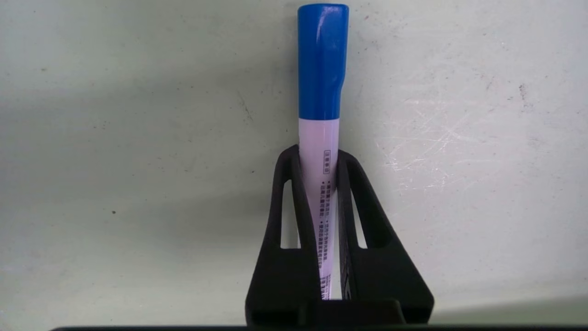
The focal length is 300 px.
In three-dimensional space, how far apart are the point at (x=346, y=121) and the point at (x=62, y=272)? Roughly 15.7 cm in a straight line.
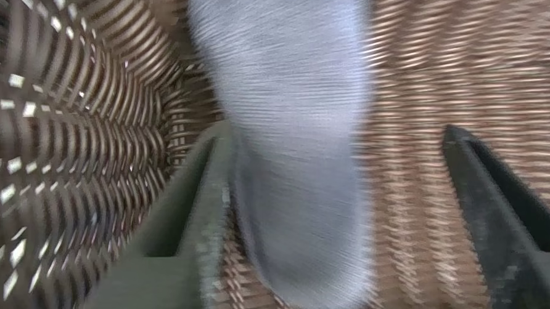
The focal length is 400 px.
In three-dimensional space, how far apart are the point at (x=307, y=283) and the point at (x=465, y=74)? Roughly 14.1 cm in a straight line.
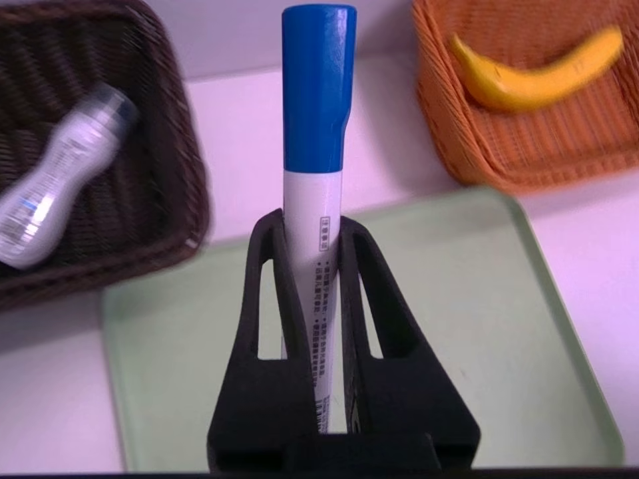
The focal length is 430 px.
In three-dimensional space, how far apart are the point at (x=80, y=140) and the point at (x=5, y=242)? Roughly 9.3 cm in a straight line.
